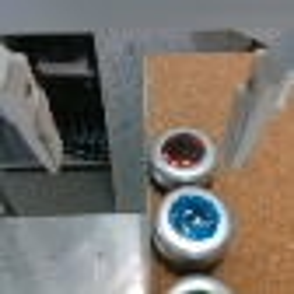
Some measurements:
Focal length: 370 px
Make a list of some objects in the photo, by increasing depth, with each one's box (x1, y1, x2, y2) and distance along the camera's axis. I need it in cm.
1. silver tin with blue glitter: [150, 186, 231, 270], 30.0 cm
2. silver tin with blue glitter: [150, 126, 217, 189], 35.2 cm

